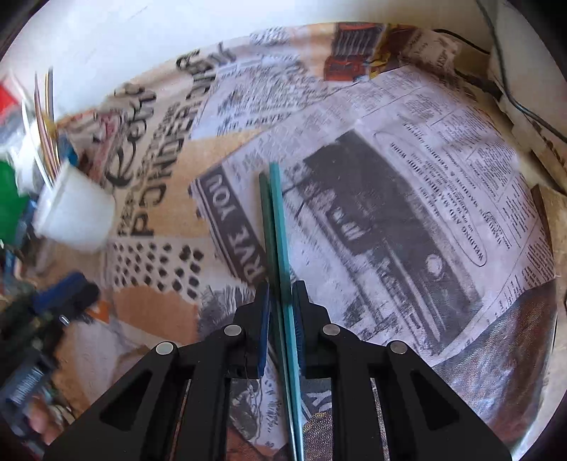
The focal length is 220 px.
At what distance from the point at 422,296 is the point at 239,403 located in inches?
5.47

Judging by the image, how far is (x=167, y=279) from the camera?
161mm

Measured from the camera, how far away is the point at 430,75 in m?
0.168

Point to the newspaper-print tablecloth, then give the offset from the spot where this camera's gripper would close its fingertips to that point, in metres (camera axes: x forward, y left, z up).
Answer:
(408, 220), offset (-0.002, -0.086, 0.046)

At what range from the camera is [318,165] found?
157 millimetres

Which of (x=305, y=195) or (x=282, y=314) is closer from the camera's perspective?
(x=282, y=314)

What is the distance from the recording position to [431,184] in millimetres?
129

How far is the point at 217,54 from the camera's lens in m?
0.212

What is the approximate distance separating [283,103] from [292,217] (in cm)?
13.2

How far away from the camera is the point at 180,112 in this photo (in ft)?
0.808

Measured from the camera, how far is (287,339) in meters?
0.121

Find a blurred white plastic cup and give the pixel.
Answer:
(76, 216)

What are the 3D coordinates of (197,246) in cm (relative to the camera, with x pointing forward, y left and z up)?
(16.3, 6.3, -1.0)

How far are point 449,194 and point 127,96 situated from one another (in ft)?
1.547

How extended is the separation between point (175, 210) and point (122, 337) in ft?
0.449

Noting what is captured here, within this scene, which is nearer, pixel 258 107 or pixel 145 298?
pixel 145 298

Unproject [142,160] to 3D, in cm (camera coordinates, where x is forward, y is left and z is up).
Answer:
(23.2, 17.4, 9.5)

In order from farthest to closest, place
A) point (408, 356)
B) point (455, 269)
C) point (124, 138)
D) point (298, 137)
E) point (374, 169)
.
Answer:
point (124, 138), point (298, 137), point (374, 169), point (455, 269), point (408, 356)

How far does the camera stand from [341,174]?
15.0 cm
